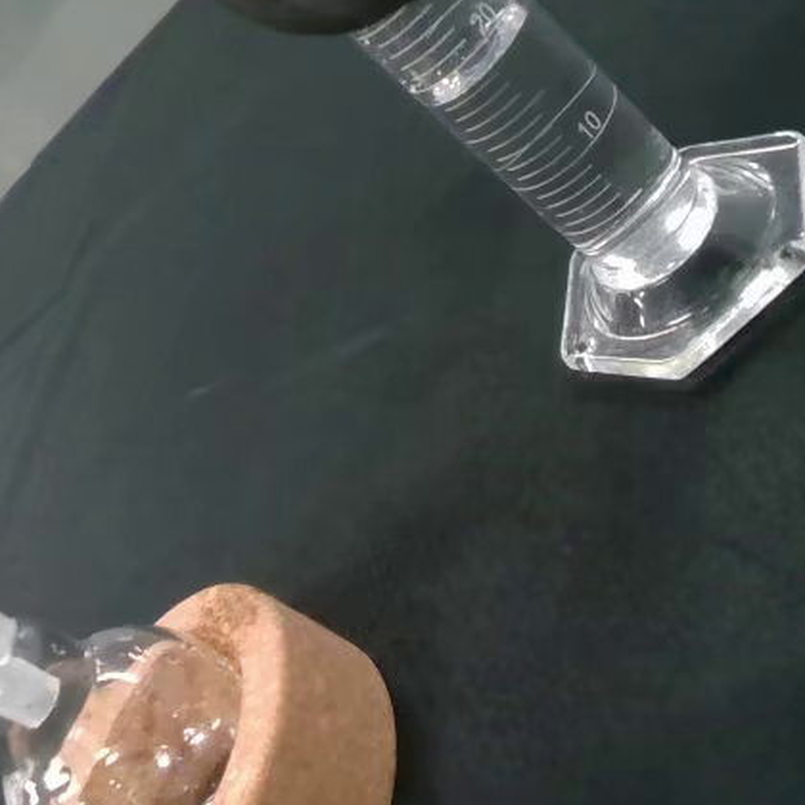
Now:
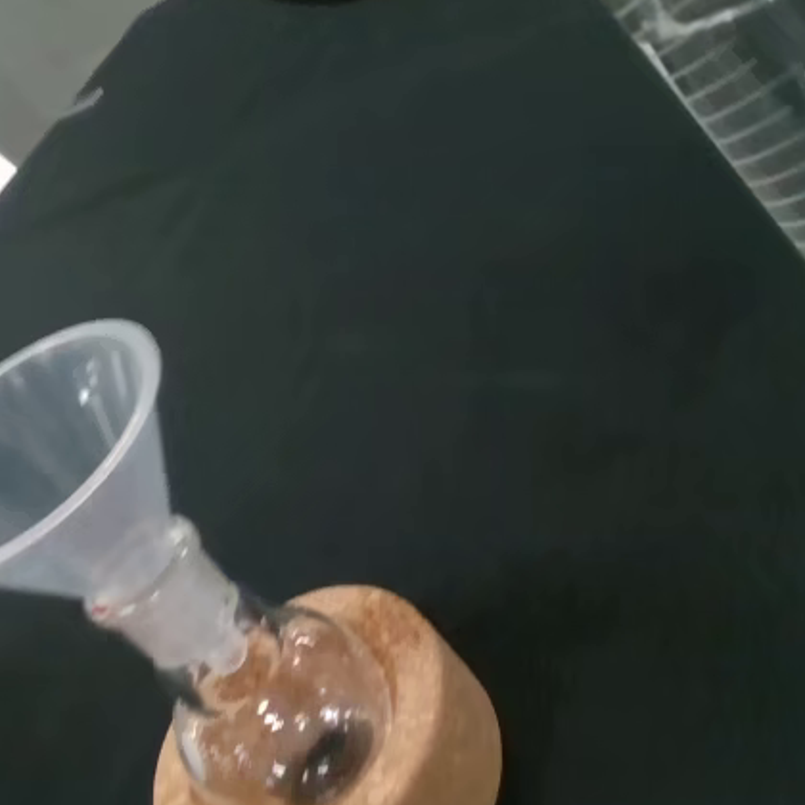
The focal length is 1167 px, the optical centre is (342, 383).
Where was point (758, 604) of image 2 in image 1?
[598, 440]
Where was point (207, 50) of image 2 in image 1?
[49, 208]
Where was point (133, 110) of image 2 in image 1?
out of view
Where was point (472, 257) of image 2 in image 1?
[288, 261]
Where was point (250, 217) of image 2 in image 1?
[100, 326]
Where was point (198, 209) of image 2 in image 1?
[56, 342]
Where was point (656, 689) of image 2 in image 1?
[523, 569]
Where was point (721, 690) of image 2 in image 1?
[582, 540]
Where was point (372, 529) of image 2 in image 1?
[242, 549]
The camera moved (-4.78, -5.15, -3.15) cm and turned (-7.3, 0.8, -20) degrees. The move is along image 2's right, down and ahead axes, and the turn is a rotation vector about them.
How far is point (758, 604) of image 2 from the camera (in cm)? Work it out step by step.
Same point in image 1: (598, 440)
Lens distortion: small
Without the rotation = (598, 440) rotated by (7.3, -0.8, 20) degrees = (571, 375)
Parallax in y = 375 − 604 = -229 px
Pixels from centre = 375 − 383 = -8 px
Depth = (focal length × move down − pixels from centre × move ahead) ÷ parallax = (1167 × (-5.15) − (-8) × (-3.15)) ÷ (-229) = (-6010.05 − 25.2) ÷ (-229) = -6035.25 ÷ (-229) = 26.4 cm
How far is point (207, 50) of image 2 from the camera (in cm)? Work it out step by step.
Same point in image 1: (49, 208)
Lens distortion: small
Without the rotation = (49, 208) rotated by (7.3, -0.8, 20) degrees = (129, -43)
Parallax in y = -43 − 50 = -93 px
Pixels from centre = -43 − 383 = -426 px
Depth = (focal length × move down − pixels from centre × move ahead) ÷ parallax = (1167 × (-5.15) − (-426) × (-3.15)) ÷ (-93) = (-6010.05 − 1341.9) ÷ (-93) = -7351.95 ÷ (-93) = 79.1 cm
